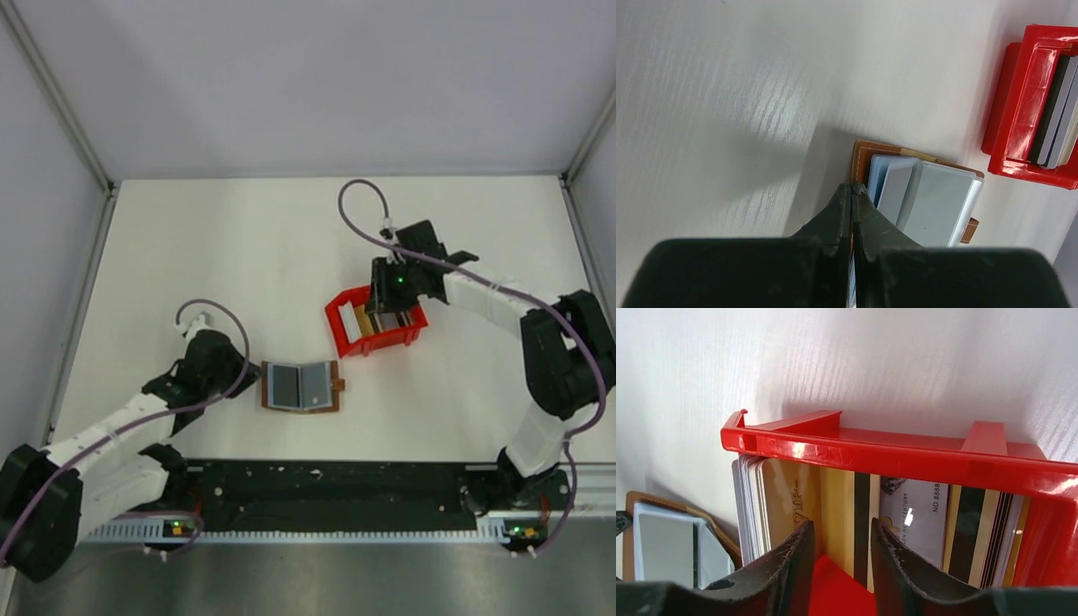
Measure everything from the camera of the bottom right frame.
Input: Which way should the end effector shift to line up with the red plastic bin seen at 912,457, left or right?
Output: For alignment with the red plastic bin seen at 912,457, the direction of travel is right.
